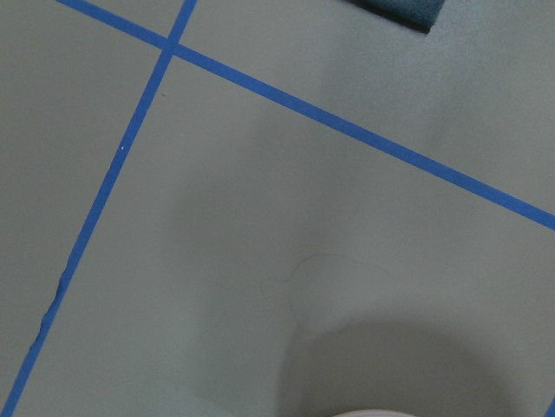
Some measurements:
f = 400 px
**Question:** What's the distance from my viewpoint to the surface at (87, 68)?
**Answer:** 337 millimetres

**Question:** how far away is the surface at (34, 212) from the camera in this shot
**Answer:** 346 millimetres

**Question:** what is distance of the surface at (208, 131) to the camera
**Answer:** 327 millimetres

